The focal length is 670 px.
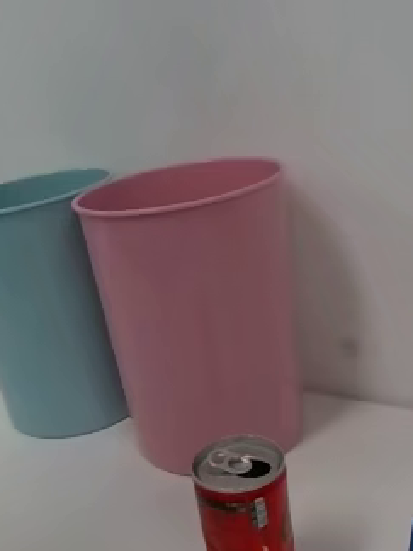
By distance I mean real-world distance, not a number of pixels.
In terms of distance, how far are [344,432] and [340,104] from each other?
26.3cm

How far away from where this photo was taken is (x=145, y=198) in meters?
0.594

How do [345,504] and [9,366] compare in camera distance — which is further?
[9,366]

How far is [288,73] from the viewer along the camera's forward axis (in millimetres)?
545

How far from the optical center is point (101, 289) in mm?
516

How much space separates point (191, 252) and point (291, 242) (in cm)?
15.3

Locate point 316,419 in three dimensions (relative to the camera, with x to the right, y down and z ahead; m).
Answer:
(0.097, 0.127, 0.588)

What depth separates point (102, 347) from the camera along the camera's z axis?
0.602 metres

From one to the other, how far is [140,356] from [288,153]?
20.7cm

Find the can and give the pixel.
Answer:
(245, 533)

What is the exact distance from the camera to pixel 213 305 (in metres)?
0.483

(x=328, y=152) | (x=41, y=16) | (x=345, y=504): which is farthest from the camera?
(x=41, y=16)

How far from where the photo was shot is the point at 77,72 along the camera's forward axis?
2.144ft

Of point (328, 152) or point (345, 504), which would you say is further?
point (328, 152)

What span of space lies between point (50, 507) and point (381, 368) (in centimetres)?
30.6

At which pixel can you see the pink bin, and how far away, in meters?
(196, 315), 0.484 meters

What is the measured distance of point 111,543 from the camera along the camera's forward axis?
46.3 cm

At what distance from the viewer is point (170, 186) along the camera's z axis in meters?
0.597

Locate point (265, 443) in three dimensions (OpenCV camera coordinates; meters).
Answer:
(0.034, 0.097, 0.382)
